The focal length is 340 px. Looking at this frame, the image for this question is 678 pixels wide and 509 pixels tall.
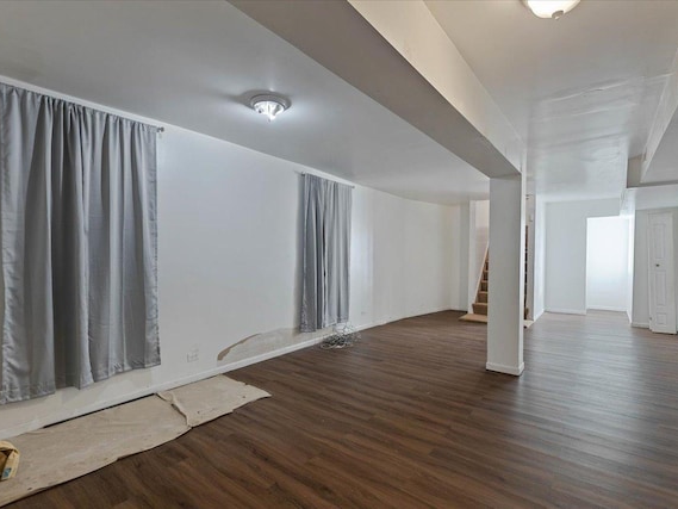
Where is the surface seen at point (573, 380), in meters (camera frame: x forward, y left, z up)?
(3.61, -2.45, -1.32)

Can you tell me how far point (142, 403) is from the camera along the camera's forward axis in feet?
9.62

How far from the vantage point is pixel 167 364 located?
326 cm

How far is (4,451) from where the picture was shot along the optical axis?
203 cm

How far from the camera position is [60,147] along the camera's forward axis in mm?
2539

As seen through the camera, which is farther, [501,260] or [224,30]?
[501,260]

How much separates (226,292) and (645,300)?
289 inches

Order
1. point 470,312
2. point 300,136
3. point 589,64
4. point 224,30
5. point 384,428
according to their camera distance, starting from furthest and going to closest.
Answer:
point 470,312, point 300,136, point 384,428, point 589,64, point 224,30

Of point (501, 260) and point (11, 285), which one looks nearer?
point (11, 285)

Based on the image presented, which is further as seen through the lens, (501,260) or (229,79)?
(501,260)

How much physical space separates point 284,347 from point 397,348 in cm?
159

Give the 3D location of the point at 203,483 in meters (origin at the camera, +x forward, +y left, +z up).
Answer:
(1.98, 0.79, -1.33)

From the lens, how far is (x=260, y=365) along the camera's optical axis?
4041 millimetres

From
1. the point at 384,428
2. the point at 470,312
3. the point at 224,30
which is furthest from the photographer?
the point at 470,312

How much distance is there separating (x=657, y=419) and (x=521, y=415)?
106 centimetres

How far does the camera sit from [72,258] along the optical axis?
102 inches

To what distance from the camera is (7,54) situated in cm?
205

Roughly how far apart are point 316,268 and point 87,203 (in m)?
2.74

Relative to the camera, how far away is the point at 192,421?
265 cm

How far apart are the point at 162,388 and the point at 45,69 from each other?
8.81 feet

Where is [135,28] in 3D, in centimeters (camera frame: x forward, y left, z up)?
(178, 107, 119)

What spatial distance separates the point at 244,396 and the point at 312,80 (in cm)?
271

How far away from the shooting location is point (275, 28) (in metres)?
1.27
